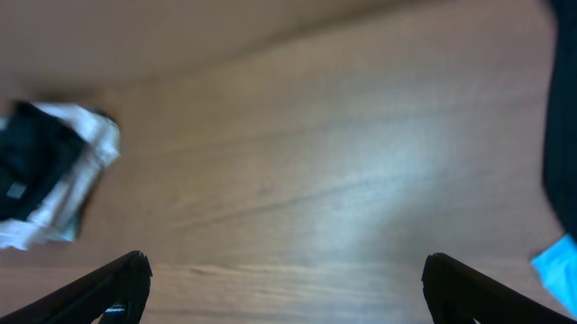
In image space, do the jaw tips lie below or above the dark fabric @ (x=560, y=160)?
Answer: The jaw tips appear below the dark fabric @ (x=560, y=160) in the picture.
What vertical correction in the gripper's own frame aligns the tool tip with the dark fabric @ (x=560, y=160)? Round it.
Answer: It's 7 centimetres down.
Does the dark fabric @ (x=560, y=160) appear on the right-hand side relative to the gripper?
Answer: Yes
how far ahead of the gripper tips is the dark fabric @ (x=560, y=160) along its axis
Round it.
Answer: Around 25 centimetres to go.
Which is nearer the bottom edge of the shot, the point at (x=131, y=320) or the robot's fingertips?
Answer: The point at (x=131, y=320) is closer to the bottom edge than the robot's fingertips.
